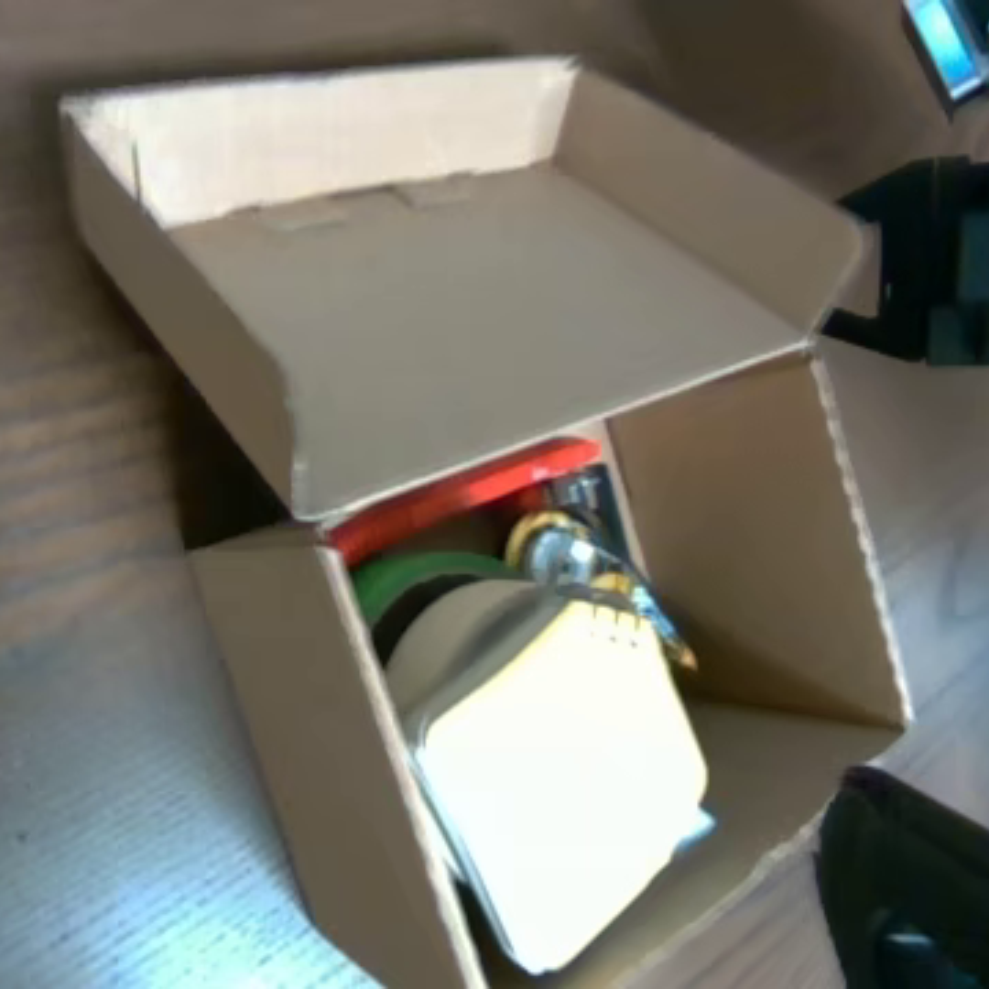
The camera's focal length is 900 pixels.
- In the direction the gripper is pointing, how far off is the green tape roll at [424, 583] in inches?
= 6.0
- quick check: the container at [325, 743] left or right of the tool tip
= left
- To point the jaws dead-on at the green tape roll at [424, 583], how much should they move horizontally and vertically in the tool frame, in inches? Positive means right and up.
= 0.5, -2.6
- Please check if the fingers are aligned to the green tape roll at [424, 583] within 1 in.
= No.
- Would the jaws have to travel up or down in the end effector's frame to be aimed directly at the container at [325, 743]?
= down
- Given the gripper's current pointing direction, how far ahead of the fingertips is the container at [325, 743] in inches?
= 4.3
